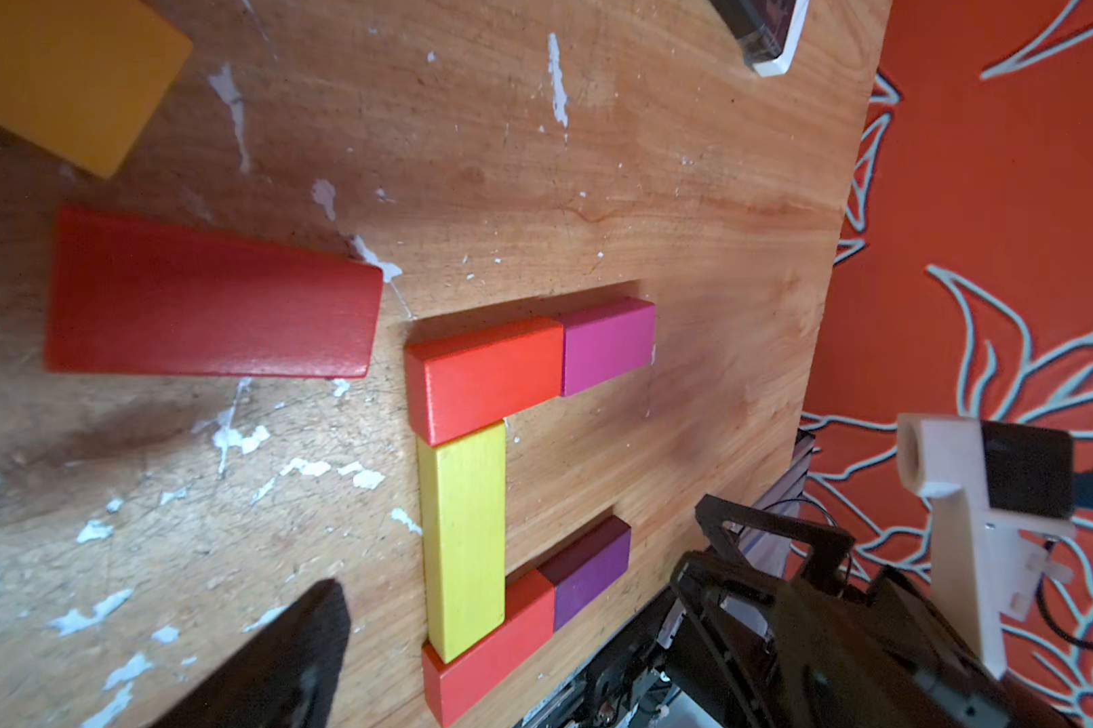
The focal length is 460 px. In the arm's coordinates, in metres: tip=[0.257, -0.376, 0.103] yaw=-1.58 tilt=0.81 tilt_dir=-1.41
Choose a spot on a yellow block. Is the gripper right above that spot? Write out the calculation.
Yellow block: pixel (28, 39)
Spot straight below the gripper: (378, 447)
Offset right in the picture ≈ -0.051 m
Offset up in the picture ≈ 0.099 m
Picture right, in the arm's axes = (cos(yaw), sin(yaw)) = (cos(-1.58), sin(-1.58)) = (-0.009, -1.000)
Picture up, in the arm's axes = (-sin(yaw), cos(yaw)) = (1.000, -0.009)
Move = offset right × picture right + offset up × picture up = -0.051 × (-0.009, -1.000) + 0.099 × (1.000, -0.009) = (0.099, 0.050) m
Target = tip + move = (0.257, -0.376) + (0.099, 0.050) = (0.356, -0.326) m
Length of the move = √(0.099² + 0.050²) = 0.111 m
Lined up (within 0.02 m)? 0.111 ≥ 0.02, so no
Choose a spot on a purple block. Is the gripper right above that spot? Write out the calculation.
Purple block: pixel (607, 333)
Spot straight below the gripper: (378, 447)
Offset right in the picture ≈ 0.095 m
Offset up in the picture ≈ 0.018 m
Picture right, in the arm's axes = (cos(yaw), sin(yaw)) = (cos(-1.58), sin(-1.58)) = (-0.009, -1.000)
Picture up, in the arm's axes = (-sin(yaw), cos(yaw)) = (1.000, -0.009)
Move = offset right × picture right + offset up × picture up = 0.095 × (-0.009, -1.000) + 0.018 × (1.000, -0.009) = (0.017, -0.095) m
Target = tip + move = (0.257, -0.376) + (0.017, -0.095) = (0.274, -0.471) m
Length of the move = √(0.017² + (-0.095)²) = 0.097 m
Lined up (within 0.02 m)? 0.097 ≥ 0.02, so no
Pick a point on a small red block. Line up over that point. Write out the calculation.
Small red block: pixel (168, 299)
Spot straight below the gripper: (378, 447)
Offset right in the picture ≈ -0.043 m
Offset up in the picture ≈ 0.057 m
Picture right, in the arm's axes = (cos(yaw), sin(yaw)) = (cos(-1.58), sin(-1.58)) = (-0.009, -1.000)
Picture up, in the arm's axes = (-sin(yaw), cos(yaw)) = (1.000, -0.009)
Move = offset right × picture right + offset up × picture up = -0.043 × (-0.009, -1.000) + 0.057 × (1.000, -0.009) = (0.057, 0.042) m
Target = tip + move = (0.257, -0.376) + (0.057, 0.042) = (0.314, -0.334) m
Length of the move = √(0.057² + 0.042²) = 0.071 m
Lined up before moving (within 0.02 m)? 0.071 ≥ 0.02, so no
